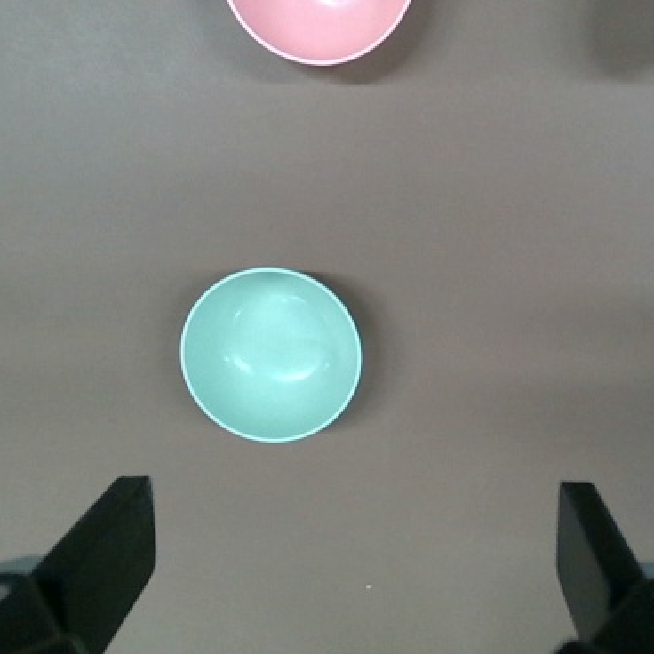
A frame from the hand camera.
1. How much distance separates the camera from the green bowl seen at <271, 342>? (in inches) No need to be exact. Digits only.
22
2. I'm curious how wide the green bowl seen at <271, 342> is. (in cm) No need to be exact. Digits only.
14
